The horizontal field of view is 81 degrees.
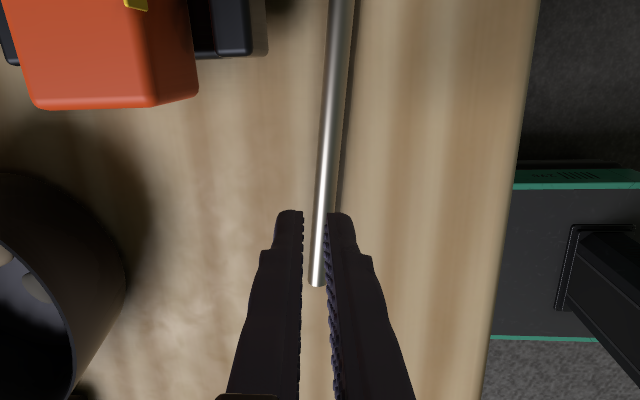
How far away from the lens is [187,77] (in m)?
0.19

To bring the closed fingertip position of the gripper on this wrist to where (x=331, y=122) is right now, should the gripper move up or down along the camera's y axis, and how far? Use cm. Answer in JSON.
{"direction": "up", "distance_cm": 6.3}

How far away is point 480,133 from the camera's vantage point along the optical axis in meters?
0.25

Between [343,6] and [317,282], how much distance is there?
0.19m

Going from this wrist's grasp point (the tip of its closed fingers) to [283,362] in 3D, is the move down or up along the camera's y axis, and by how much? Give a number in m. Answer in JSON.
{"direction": "down", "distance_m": 0.023}

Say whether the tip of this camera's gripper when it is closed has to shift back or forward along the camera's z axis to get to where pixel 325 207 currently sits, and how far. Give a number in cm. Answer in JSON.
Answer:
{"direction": "forward", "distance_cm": 9.4}

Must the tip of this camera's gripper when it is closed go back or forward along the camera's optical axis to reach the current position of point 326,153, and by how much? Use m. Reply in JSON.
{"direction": "forward", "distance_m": 0.080}

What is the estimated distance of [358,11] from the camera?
23.1 centimetres

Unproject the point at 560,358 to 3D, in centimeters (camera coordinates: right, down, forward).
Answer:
(76.7, 50.5, 119.1)

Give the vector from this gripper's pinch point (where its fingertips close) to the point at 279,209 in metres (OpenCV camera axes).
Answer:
(-0.028, -0.006, 0.114)

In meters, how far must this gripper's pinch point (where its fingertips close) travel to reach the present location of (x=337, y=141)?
0.10

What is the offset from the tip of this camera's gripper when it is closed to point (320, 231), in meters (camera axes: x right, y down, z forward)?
(0.003, 0.010, 0.101)

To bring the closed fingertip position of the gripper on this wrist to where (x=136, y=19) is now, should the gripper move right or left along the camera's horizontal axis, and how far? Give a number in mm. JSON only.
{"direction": "left", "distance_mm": 71}

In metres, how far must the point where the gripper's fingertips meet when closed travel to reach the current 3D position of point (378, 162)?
0.11

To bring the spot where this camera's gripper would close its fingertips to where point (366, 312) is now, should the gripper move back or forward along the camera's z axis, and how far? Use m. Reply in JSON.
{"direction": "back", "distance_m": 0.068}

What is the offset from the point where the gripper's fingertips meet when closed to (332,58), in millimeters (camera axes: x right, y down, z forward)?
(10, -99, 60)

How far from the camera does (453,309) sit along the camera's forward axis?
30.0cm

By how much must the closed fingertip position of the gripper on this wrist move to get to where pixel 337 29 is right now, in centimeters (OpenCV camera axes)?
(1.3, -11.4, 5.4)
